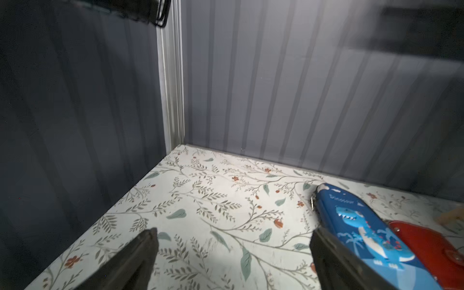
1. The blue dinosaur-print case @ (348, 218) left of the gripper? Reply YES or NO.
NO
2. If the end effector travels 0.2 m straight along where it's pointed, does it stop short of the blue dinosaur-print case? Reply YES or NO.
NO
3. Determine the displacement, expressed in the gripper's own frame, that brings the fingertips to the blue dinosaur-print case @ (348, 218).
0.185 m right / 0.124 m down / 0.118 m forward
